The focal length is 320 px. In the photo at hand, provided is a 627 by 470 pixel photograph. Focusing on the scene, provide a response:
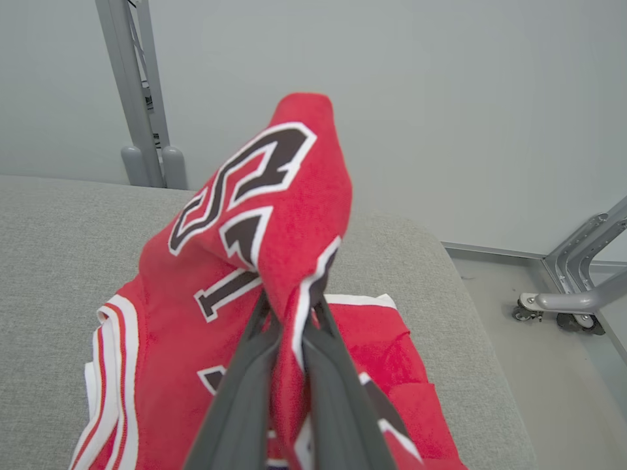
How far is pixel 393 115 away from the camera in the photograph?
0.586 m

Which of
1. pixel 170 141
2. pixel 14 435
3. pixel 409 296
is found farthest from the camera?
pixel 170 141

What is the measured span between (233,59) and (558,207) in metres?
0.767

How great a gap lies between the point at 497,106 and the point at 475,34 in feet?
0.467

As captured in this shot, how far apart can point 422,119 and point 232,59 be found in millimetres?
345

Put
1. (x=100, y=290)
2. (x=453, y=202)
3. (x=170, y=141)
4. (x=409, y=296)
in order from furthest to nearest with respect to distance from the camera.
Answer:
1. (x=453, y=202)
2. (x=170, y=141)
3. (x=409, y=296)
4. (x=100, y=290)

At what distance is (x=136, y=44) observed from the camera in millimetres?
464

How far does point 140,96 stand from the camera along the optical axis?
52.0 cm

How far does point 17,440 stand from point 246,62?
0.522 metres

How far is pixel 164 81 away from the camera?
1.667 feet

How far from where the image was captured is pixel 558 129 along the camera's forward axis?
2.014ft

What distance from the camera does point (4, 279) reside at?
0.772 feet

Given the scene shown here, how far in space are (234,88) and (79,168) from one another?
0.361 m

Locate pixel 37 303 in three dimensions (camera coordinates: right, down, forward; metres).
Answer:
(-0.217, 0.055, 0.230)

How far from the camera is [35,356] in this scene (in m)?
0.207

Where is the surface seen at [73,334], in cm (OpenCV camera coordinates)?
(-18.0, 7.5, 22.3)

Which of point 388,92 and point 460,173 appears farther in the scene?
point 460,173

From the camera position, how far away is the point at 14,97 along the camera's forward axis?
474 mm

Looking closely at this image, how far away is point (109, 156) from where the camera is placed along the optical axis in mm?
591

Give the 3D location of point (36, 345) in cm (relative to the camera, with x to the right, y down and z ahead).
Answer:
(-20.1, 8.1, 21.1)

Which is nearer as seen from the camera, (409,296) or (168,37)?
(409,296)

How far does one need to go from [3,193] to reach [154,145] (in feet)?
1.077

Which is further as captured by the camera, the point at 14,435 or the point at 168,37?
the point at 168,37
